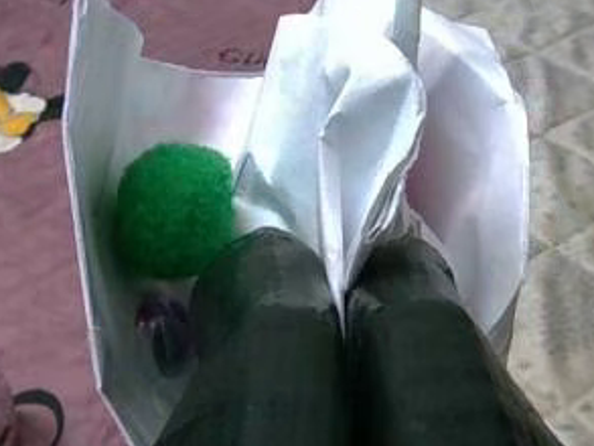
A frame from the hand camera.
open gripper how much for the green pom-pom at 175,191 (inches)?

About 0.6 in.

